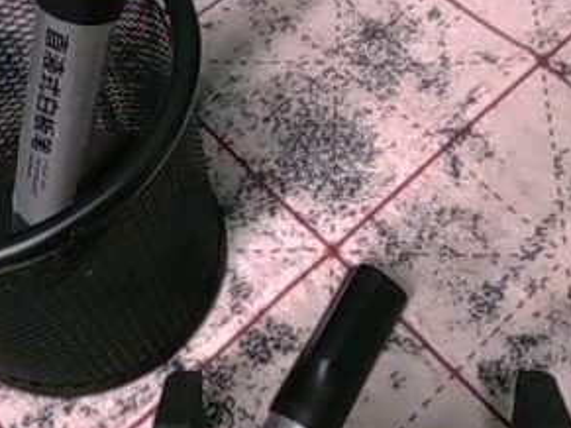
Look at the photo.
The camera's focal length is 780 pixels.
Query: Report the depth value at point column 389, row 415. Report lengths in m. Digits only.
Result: 0.212
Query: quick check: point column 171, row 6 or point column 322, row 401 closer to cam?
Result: point column 171, row 6
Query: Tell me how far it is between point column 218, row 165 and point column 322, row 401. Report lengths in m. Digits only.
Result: 0.084
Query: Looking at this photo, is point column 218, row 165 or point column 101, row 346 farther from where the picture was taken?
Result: point column 218, row 165
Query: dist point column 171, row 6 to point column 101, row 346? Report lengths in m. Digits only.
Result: 0.085
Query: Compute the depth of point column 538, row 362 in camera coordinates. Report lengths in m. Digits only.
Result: 0.217
